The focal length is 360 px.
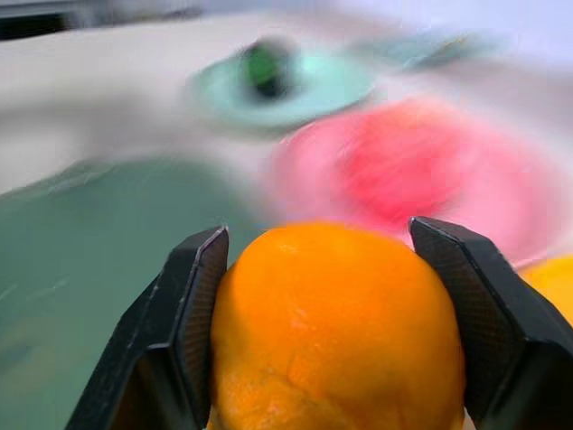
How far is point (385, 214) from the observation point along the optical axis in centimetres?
23.5

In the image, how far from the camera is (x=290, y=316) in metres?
0.066

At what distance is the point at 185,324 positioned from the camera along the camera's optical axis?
6.1 centimetres

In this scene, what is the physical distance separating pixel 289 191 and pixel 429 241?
0.593 ft

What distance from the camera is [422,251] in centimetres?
9.1

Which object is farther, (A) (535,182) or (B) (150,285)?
(A) (535,182)

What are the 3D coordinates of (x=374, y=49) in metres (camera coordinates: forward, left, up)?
(0.528, -0.131, 0.246)

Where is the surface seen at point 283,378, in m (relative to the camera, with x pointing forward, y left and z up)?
(0.060, 0.001, -0.028)

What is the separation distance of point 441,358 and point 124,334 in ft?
0.186

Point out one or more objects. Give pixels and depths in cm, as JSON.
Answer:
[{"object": "orange-yellow ball", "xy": [336, 334], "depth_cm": 6.3}]

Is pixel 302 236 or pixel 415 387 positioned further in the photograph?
pixel 302 236

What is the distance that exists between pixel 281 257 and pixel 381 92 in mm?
382

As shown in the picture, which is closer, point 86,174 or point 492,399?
point 492,399

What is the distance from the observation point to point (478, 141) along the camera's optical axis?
28.9 cm

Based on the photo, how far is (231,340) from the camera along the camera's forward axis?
6.8 cm

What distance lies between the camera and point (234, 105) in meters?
0.382

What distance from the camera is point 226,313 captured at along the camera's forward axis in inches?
2.82

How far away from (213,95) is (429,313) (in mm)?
383
